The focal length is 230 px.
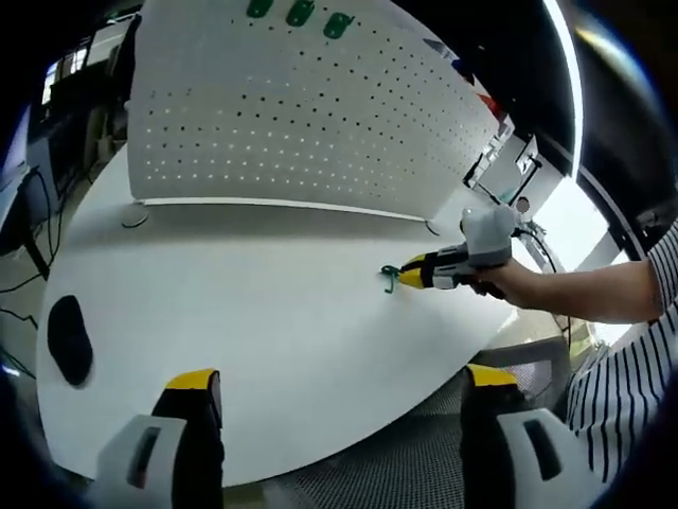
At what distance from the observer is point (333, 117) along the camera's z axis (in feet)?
0.927

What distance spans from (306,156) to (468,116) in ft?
1.194

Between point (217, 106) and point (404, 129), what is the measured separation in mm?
309

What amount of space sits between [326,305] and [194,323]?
16.4 cm

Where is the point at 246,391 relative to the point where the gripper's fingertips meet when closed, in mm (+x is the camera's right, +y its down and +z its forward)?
(-87, 70, 51)

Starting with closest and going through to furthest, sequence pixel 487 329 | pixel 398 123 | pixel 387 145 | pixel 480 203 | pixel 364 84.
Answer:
pixel 364 84
pixel 398 123
pixel 387 145
pixel 487 329
pixel 480 203

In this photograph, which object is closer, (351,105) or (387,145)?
(351,105)

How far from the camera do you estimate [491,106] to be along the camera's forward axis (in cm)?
283.9

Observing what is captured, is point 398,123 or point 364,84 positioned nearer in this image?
point 364,84

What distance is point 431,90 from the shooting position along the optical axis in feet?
0.916

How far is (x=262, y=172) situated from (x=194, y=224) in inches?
5.19

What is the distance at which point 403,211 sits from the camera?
53.6 cm

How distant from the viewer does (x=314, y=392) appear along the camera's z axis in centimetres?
20.3

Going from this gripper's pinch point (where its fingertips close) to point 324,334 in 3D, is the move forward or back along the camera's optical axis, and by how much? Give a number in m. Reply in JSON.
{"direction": "forward", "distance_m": 0.131}

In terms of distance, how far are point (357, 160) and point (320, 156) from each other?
71 millimetres

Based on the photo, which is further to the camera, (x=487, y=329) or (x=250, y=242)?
(x=487, y=329)

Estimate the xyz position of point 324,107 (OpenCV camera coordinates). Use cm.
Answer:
(-2.2, -22.8, 26.5)

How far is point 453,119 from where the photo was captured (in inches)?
13.52

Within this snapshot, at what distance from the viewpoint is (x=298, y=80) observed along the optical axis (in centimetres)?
21.6

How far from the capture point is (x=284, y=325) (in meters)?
0.241

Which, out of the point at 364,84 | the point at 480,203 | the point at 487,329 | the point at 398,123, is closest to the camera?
the point at 364,84

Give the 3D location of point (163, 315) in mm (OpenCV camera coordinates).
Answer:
(-189, 54, 181)

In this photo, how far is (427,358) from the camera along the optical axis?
0.288 m

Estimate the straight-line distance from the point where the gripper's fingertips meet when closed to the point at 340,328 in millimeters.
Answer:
148

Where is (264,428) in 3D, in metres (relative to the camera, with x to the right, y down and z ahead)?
(-0.070, 0.151, 0.158)

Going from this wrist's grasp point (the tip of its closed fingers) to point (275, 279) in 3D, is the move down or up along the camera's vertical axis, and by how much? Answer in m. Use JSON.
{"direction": "up", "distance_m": 0.033}

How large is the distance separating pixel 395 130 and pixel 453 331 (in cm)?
37.1
